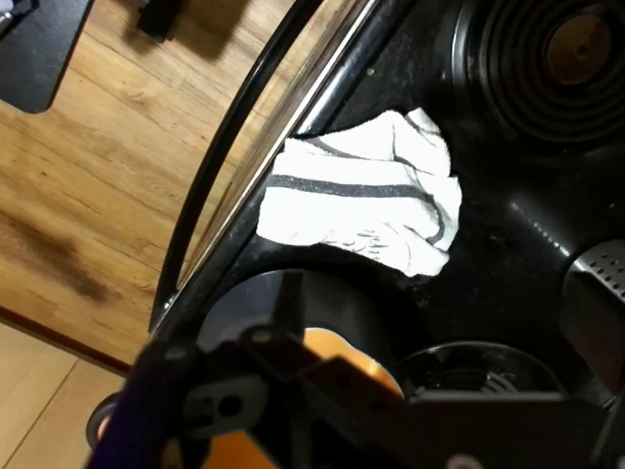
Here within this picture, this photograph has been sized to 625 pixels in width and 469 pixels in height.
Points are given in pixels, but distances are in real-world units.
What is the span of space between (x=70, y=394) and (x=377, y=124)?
1576 mm

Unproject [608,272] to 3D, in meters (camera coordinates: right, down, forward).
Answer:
(0.305, 0.039, 0.474)

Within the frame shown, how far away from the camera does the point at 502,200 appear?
19.70 inches

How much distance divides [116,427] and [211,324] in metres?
0.408

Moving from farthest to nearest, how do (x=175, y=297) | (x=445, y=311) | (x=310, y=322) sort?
(x=175, y=297) → (x=445, y=311) → (x=310, y=322)

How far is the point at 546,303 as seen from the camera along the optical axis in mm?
555

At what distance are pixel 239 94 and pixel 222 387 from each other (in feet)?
1.496

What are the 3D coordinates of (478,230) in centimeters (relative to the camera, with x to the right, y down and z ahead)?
(18.3, -0.4, 51.6)

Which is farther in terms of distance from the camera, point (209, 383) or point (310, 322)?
point (310, 322)

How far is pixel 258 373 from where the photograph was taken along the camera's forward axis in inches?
4.25

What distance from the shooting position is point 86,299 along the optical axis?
5.427 feet

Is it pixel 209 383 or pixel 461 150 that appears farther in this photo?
pixel 461 150

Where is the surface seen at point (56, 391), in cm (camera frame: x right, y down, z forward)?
(-82.0, 50.5, 159.5)

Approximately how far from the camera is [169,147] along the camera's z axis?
4.662ft

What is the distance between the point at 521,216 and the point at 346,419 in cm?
48.3

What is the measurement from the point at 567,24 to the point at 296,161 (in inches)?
10.76

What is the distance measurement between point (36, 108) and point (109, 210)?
950mm

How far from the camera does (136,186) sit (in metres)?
1.474

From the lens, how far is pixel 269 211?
0.439 metres

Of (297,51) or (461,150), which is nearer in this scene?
(461,150)

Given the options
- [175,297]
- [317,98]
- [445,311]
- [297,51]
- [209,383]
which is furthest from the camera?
[297,51]

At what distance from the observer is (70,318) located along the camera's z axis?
5.561 ft

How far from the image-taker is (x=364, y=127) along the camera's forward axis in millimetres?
437
